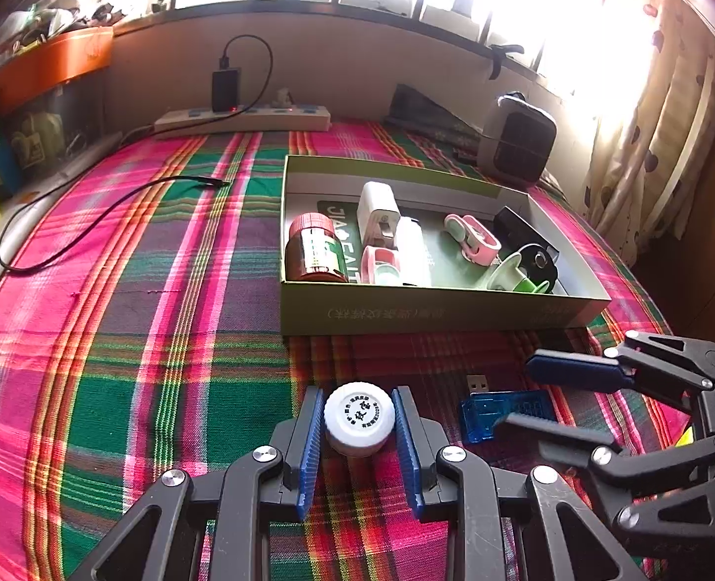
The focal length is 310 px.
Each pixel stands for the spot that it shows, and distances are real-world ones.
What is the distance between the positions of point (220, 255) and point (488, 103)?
0.576m

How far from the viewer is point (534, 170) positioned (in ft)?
1.255

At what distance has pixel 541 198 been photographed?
0.417 metres

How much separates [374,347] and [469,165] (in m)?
0.390

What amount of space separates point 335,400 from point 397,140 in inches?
16.86

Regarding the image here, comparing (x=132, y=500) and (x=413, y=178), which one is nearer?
(x=132, y=500)

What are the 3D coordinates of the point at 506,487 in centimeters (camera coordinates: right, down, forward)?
(4.0, 5.1, 6.1)

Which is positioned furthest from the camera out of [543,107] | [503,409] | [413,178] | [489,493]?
[543,107]

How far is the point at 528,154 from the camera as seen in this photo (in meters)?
0.365

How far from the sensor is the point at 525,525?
0.171 feet

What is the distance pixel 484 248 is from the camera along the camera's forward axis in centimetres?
20.9

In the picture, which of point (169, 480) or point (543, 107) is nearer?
point (169, 480)

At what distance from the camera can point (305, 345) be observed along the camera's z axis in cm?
14.3

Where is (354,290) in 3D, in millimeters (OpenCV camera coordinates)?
(-1, 0, 128)

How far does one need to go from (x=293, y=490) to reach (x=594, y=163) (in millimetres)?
726

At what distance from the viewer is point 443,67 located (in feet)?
1.408

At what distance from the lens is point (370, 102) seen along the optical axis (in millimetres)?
468

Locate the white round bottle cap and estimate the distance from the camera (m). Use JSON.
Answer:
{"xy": [358, 418], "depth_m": 0.103}
